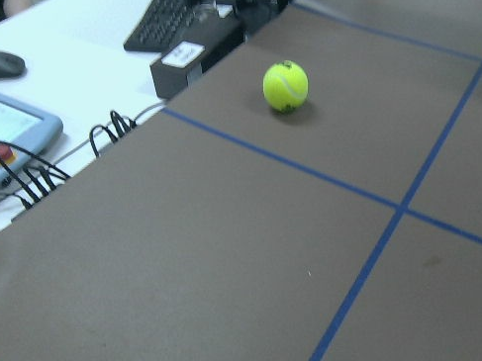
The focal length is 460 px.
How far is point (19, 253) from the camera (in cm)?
59.8
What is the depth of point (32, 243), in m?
0.612
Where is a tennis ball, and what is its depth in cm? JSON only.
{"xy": [284, 79], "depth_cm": 76.7}
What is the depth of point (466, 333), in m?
0.521
